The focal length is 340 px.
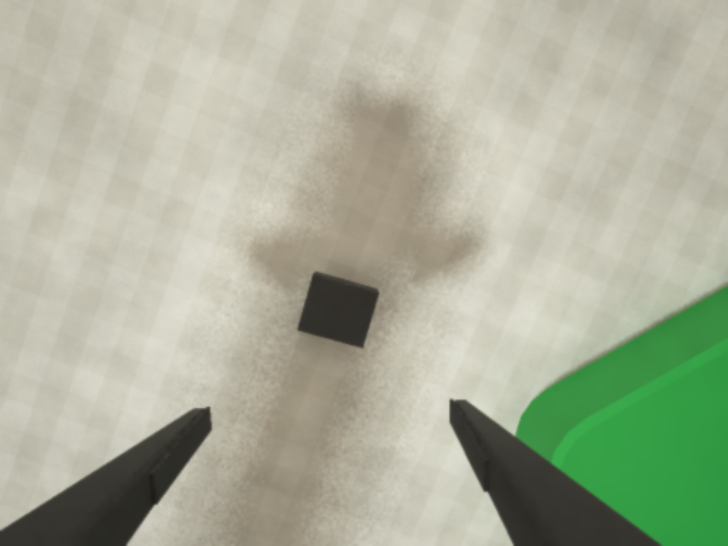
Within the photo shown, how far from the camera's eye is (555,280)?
0.788 ft

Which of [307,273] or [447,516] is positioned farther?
[447,516]

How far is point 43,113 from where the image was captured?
0.217m

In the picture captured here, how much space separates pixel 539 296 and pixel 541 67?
0.153 m

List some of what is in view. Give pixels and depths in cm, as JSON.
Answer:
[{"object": "block", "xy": [339, 309], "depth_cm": 21.5}]

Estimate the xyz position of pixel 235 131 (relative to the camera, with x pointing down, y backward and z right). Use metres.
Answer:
(-0.092, -0.222, -0.084)

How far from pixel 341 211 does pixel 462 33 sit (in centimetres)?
13.9

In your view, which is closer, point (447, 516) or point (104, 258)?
point (104, 258)

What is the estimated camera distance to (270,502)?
0.248 meters

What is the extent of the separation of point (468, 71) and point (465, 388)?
0.709 feet

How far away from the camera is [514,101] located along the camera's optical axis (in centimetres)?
22.7

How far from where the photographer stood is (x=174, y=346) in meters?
0.234

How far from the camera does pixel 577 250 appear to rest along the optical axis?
239mm

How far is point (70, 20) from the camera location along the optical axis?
0.212 m

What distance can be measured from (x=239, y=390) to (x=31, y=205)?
0.180m

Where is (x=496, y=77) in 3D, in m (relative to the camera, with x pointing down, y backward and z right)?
(-0.129, -0.225, 0.088)

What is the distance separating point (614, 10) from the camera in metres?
0.224
